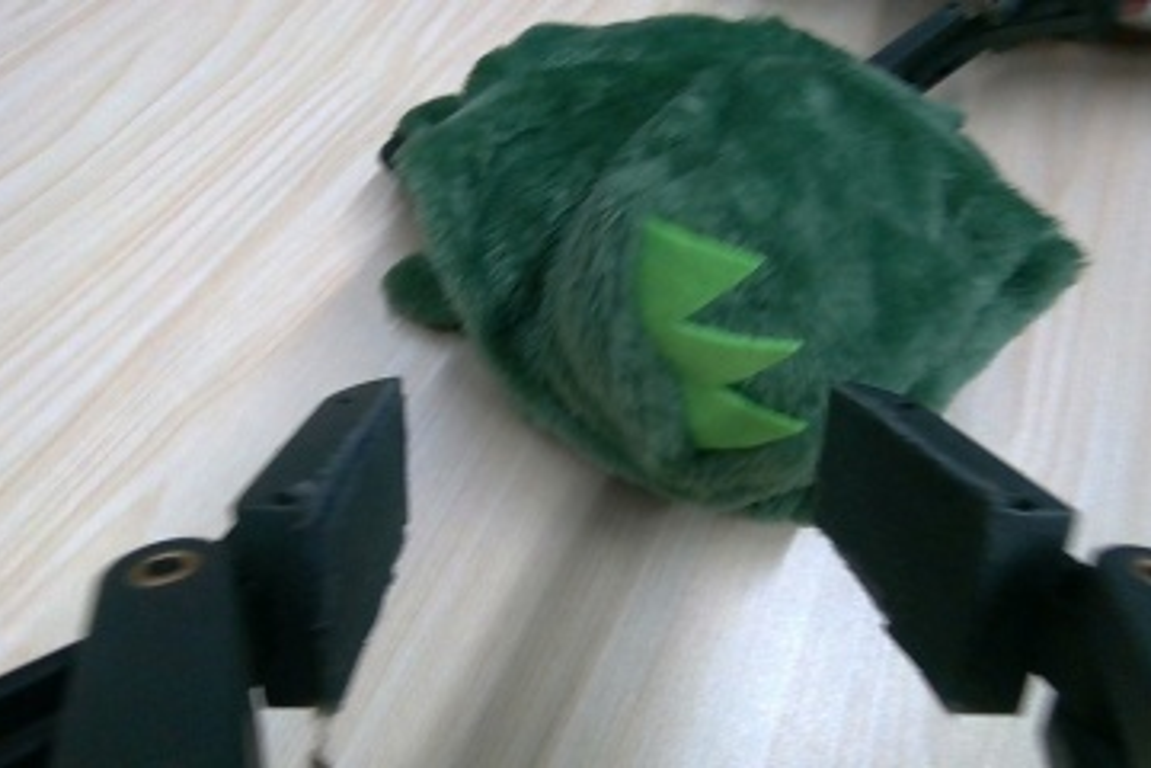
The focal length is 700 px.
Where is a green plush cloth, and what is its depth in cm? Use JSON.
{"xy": [730, 232], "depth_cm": 13.7}
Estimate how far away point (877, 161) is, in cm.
14.4
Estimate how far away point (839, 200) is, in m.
0.140
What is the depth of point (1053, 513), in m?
0.066
